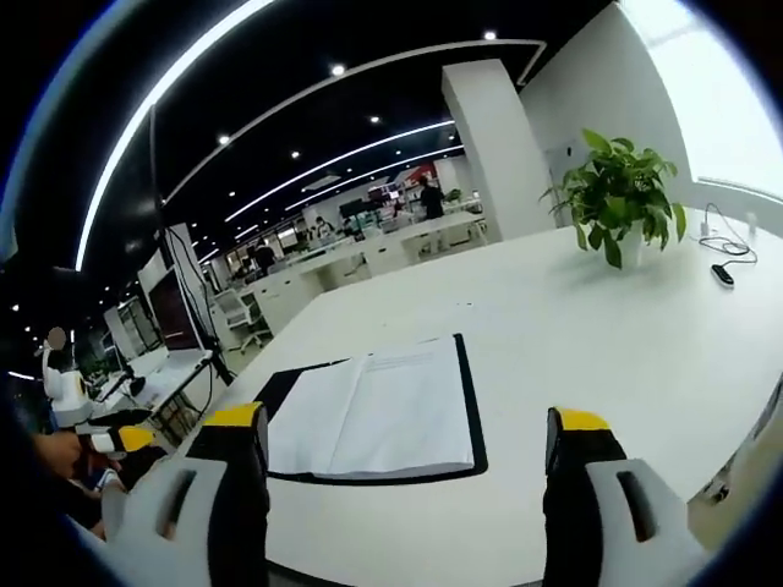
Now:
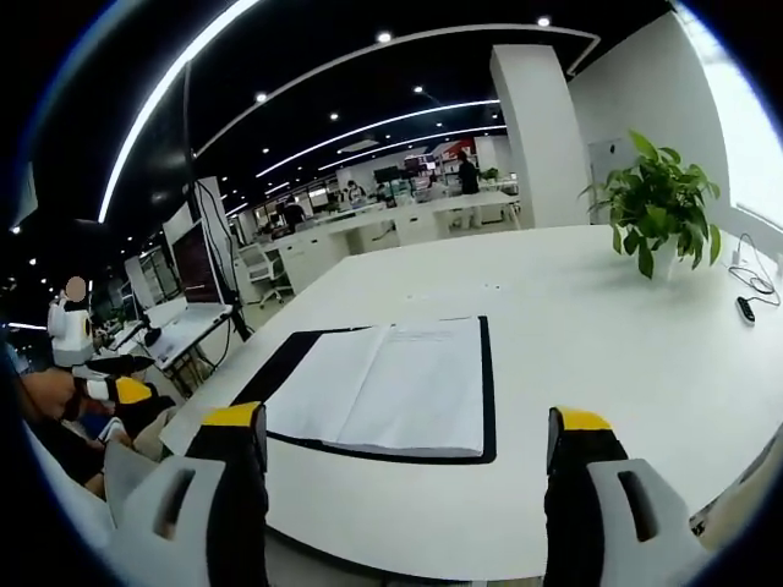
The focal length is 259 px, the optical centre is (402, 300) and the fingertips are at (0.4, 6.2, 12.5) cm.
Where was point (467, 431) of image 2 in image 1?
[455, 446]
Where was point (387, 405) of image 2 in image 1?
[373, 431]
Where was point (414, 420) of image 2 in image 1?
[401, 442]
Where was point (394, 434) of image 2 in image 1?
[383, 458]
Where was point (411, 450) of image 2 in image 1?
[402, 471]
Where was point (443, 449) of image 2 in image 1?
[434, 466]
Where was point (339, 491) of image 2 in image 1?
[336, 519]
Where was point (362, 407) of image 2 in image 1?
[349, 437]
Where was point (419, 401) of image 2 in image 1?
[403, 424]
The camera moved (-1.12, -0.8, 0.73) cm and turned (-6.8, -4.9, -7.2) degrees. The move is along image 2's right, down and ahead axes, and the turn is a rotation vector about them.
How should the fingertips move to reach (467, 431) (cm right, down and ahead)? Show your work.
Same point in image 1: (455, 446)
Lens distortion: too large to triangulate
Estimated depth ≈ 27.0 cm
Right of the camera ≈ 7.7 cm
Down from the camera ≈ 15.5 cm
Offset = (right, down, depth) - fingertips = (7.7, 15.5, 27.0) - (0.4, 6.2, 12.5) = (7.3, 9.3, 14.5) cm
If I closed now, would that point be between the fingertips? no
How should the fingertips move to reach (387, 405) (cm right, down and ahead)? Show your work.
Same point in image 1: (373, 431)
Lens distortion: too large to triangulate
Estimated depth ≈ 34.4 cm
Right of the camera ≈ -2.1 cm
Down from the camera ≈ 14.9 cm
Offset = (right, down, depth) - fingertips = (-2.1, 14.9, 34.4) - (0.4, 6.2, 12.5) = (-2.5, 8.7, 21.9) cm
If I closed now, would that point be between the fingertips? no
